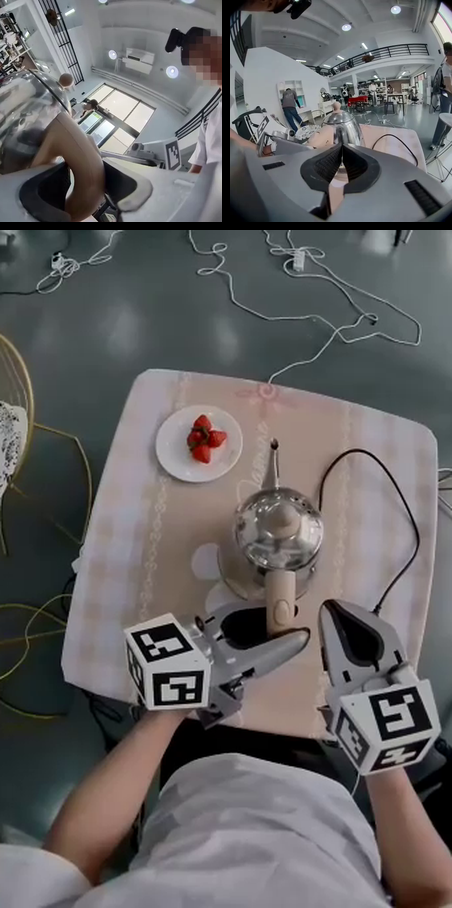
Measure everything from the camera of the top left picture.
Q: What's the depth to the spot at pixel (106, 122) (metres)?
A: 4.20 meters
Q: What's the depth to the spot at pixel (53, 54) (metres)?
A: 3.02 meters
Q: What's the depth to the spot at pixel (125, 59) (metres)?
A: 4.35 meters
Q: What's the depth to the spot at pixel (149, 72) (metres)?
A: 4.16 meters
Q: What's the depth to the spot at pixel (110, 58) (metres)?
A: 5.37 meters
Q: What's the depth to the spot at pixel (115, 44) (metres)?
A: 4.55 meters
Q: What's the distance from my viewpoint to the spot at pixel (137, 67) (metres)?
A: 4.35 meters
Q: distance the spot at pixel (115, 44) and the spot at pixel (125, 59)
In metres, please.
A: 1.29 meters
